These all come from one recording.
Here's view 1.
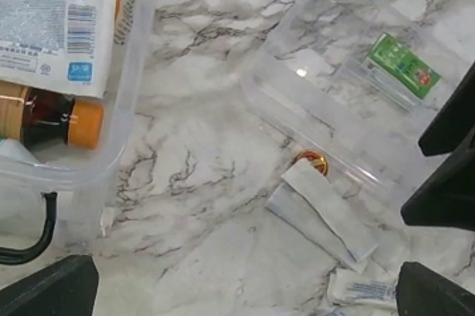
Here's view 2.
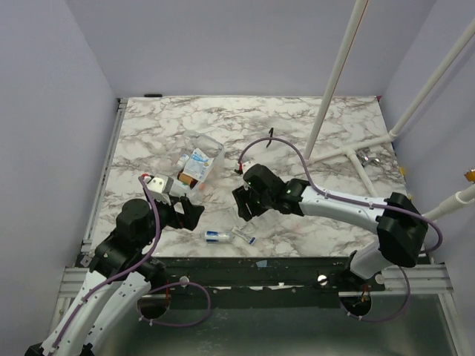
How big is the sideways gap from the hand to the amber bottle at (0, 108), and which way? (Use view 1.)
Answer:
The lateral offset of the amber bottle at (0, 108) from the gripper fingertips is 142 millimeters to the left.
